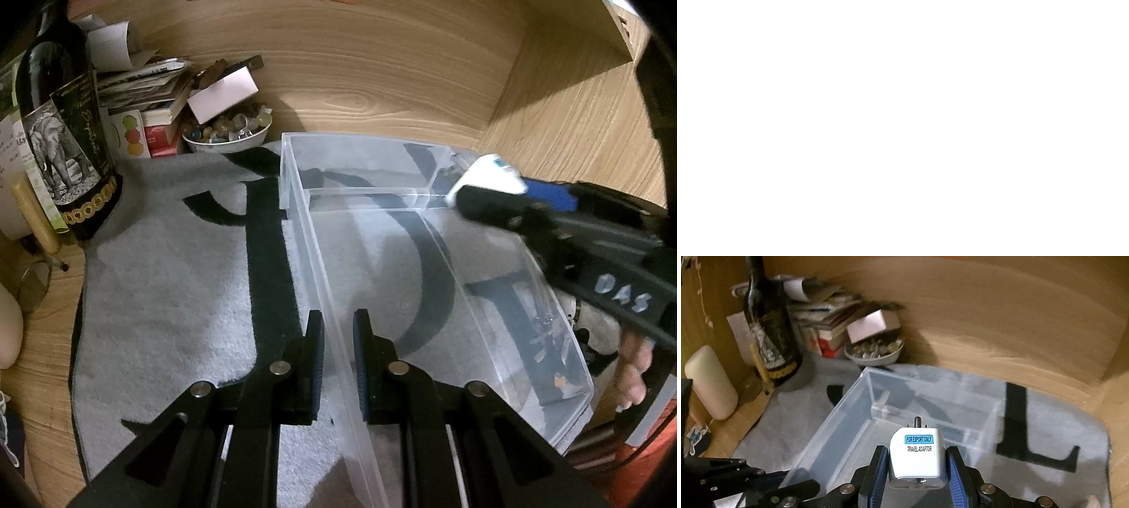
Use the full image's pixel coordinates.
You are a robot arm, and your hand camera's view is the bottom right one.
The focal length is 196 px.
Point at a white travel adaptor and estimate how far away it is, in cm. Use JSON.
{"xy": [916, 457], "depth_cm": 9.6}
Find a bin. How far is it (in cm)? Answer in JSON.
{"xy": [929, 391], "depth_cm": 21.8}
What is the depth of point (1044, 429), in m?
0.26
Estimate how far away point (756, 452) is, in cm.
21.9
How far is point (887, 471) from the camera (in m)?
0.10
